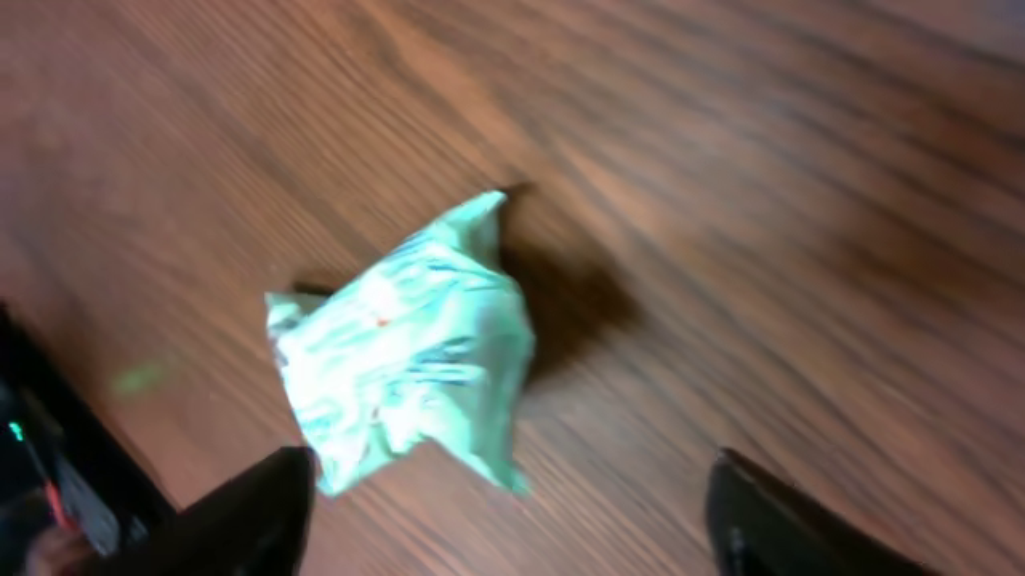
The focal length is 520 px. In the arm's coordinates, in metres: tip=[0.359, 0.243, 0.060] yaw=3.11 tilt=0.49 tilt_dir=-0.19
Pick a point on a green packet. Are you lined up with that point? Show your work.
Green packet: pixel (404, 352)
Spot straight below the gripper: (615, 336)
Offset right in the picture ≈ -0.049 m
Offset up in the picture ≈ -0.003 m
Picture right, in the arm's axes = (cos(yaw), sin(yaw)) = (cos(3.11), sin(3.11)) = (-1.000, 0.032)
Picture up, in the arm's axes = (-sin(yaw), cos(yaw)) = (-0.032, -1.000)
Move = offset right × picture right + offset up × picture up = -0.049 × (-1.000, 0.032) + (-0.003) × (-0.032, -1.000) = (0.049, 0.001) m
Goal = tip + move = (0.359, 0.243) + (0.049, 0.001) = (0.408, 0.244) m
Distance to move = √(0.049² + 0.001²) = 0.049 m
Lined up (within 0.02 m)? 0.049 ≥ 0.02, so no
